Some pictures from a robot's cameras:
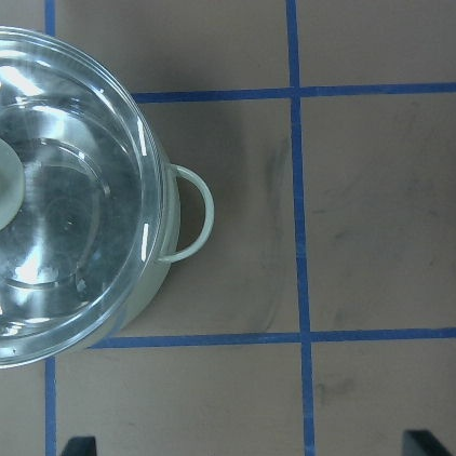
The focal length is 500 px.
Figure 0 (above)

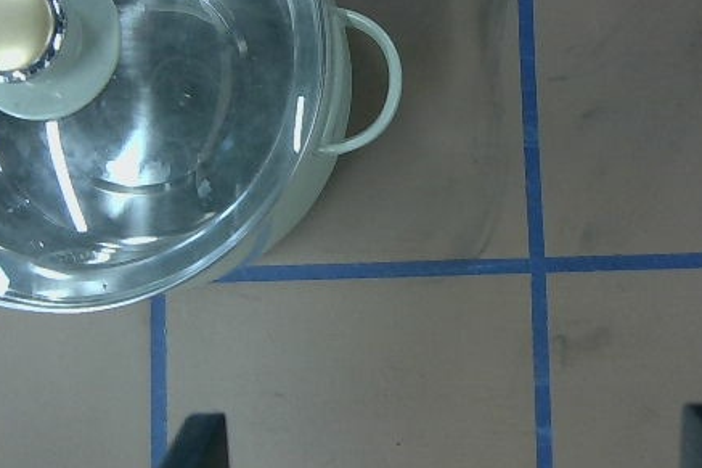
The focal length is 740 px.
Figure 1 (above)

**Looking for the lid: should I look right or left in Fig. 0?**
left

